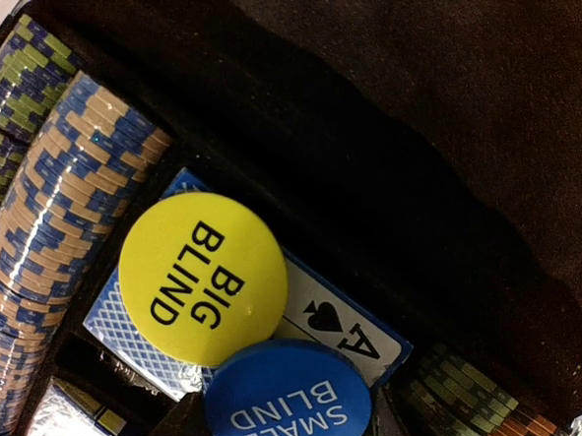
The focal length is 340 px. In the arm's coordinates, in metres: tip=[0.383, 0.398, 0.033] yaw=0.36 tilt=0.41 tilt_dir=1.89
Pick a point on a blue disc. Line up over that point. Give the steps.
Blue disc: at (288, 403)
Spot straight below the gripper: (289, 409)
Error right in the image ~ 0.000 m
Error up in the image ~ 0.005 m
Image right, in the arm's axes = (cos(yaw), sin(yaw)) = (cos(0.36), sin(0.36)) = (0.936, 0.352)
Image up, in the arm's axes = (-sin(yaw), cos(yaw)) = (-0.352, 0.936)
Move = error right * image right + error up * image up = 0.000 * (0.936, 0.352) + 0.005 * (-0.352, 0.936) = (-0.002, 0.005) m
Goal = tip + move = (0.383, 0.398) + (-0.002, 0.005) = (0.381, 0.403) m
Distance to move = sqrt((-0.002)**2 + 0.005**2) = 0.005 m
Lined up to begin with (within 0.02 m)? 0.005 < 0.02, so yes
